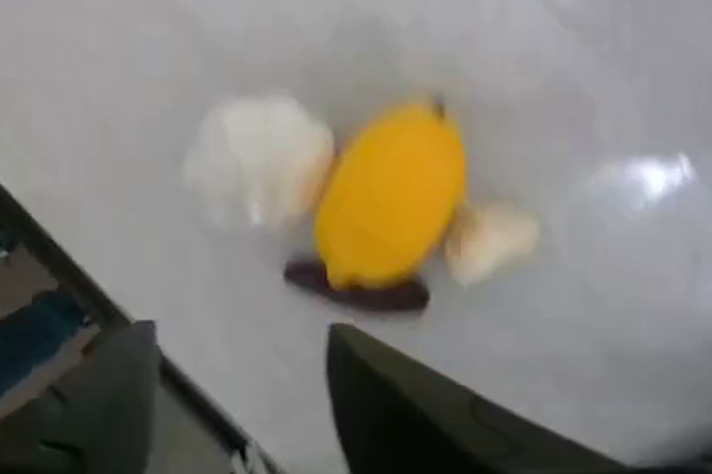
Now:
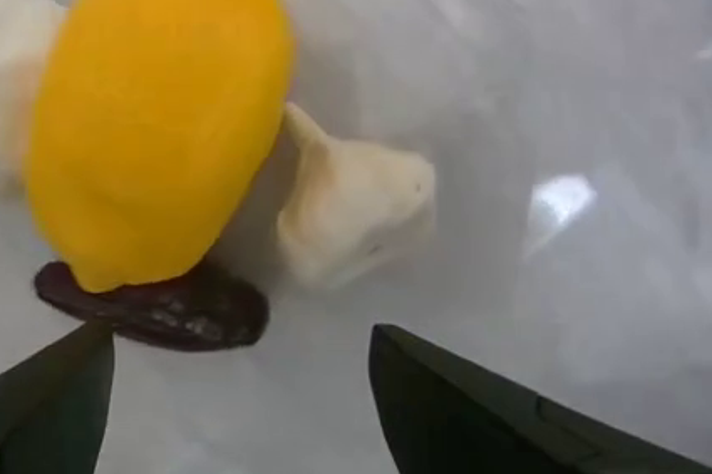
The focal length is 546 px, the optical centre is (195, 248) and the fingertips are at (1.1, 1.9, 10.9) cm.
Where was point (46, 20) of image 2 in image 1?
[321, 137]
